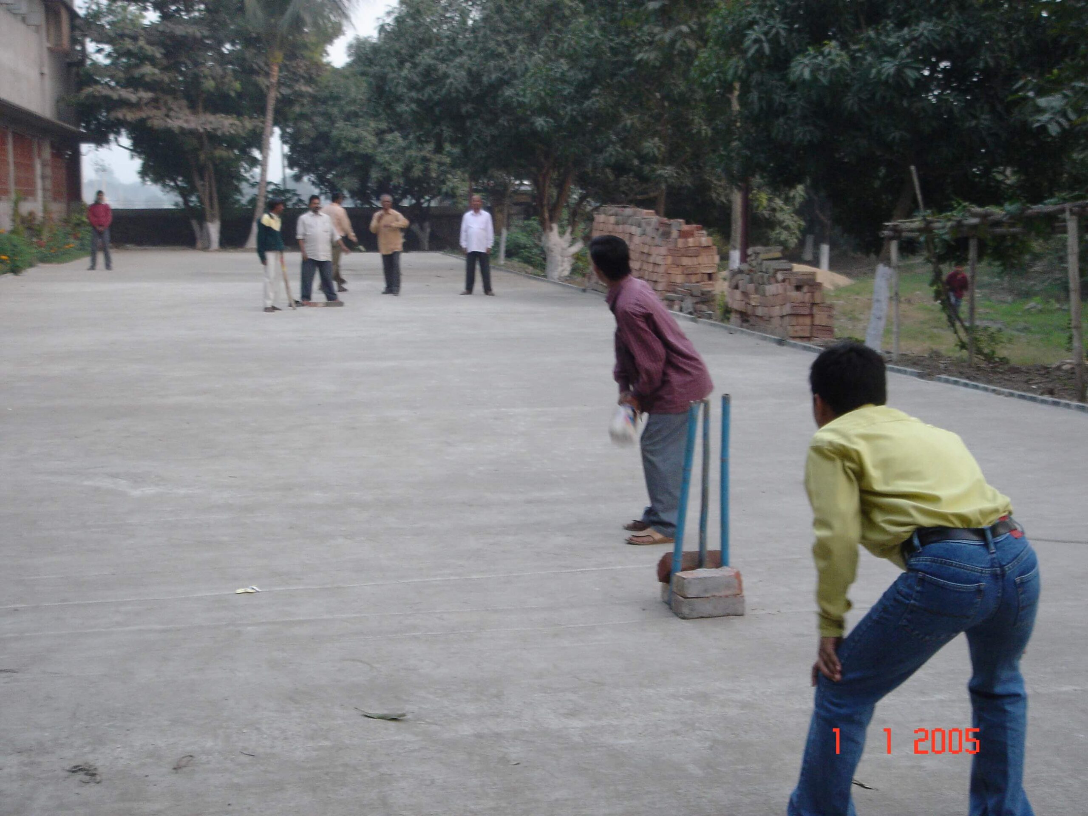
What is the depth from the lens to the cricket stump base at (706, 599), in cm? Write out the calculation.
Edges: (658, 577), (741, 577)
Real span across the view ≈ 34.2 cm
Span in pixels = 741 - 658 = 83 px
Focal length ≈ 1170 px
Depth = focal length · real span / span in pixels = 1170 · 34.2 / 83 = 482.1 cm
